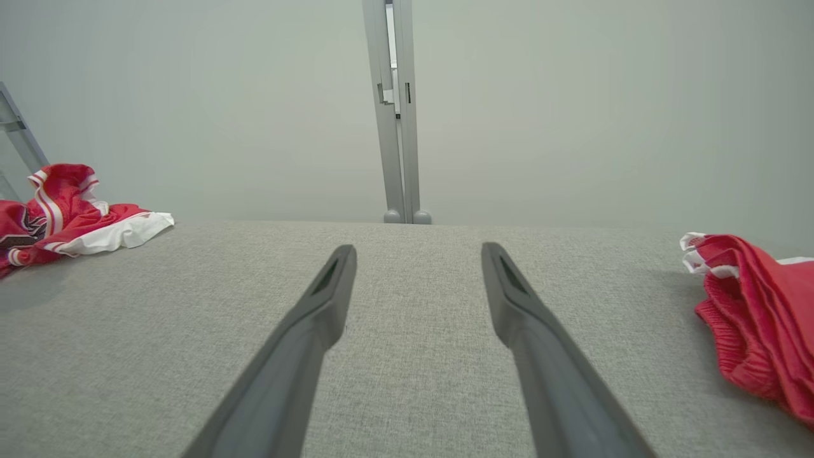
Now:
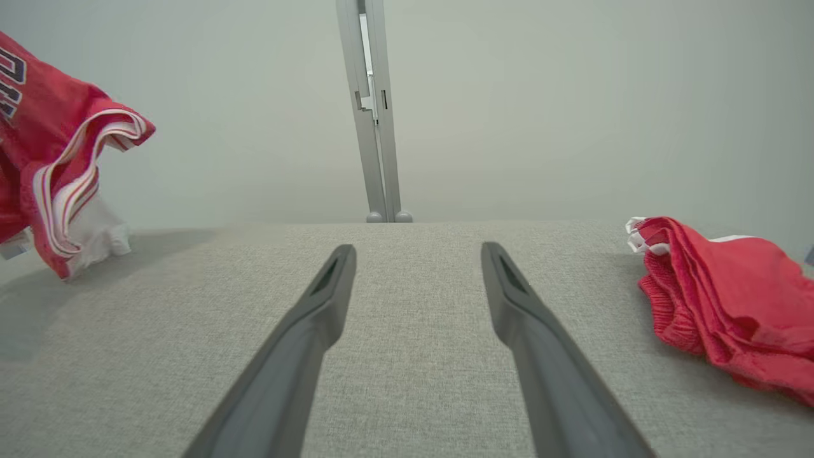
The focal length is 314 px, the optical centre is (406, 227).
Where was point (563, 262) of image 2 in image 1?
[606, 279]
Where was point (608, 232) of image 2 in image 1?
[652, 245]
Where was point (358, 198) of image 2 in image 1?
[376, 195]
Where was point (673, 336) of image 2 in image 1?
[745, 377]
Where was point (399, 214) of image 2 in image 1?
[418, 213]
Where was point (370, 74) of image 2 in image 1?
[394, 67]
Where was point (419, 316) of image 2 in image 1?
[446, 335]
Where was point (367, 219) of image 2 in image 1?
[385, 217]
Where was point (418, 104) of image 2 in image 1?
[443, 98]
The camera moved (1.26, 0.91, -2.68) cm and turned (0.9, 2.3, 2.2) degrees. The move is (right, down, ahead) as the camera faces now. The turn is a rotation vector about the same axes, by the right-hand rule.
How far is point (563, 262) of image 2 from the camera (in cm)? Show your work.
In image 1: (606, 279)
Lens distortion: small
Without the rotation = (606, 279) rotated by (-0.9, -2.3, -2.2) degrees = (591, 275)
Disparity in x = 591 − 563 = 28 px
Pixels from centre = 591 − 406 = 185 px
Depth = (focal length × move right − pixels from centre × move ahead) ÷ disparity = (314 × 1.26 − 185 × (-2.68)) ÷ 28 = (395.64 − (-495.8)) ÷ 28 = 891.44 ÷ 28 = 31.8 cm
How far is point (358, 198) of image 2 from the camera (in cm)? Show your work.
In image 1: (376, 195)
Lens distortion: small
Without the rotation = (376, 195) rotated by (-0.9, -2.3, -2.2) degrees = (362, 201)
Disparity in x = 362 − 358 = 4 px, too small to triangulate
Estimated depth ≈ 72.5 cm
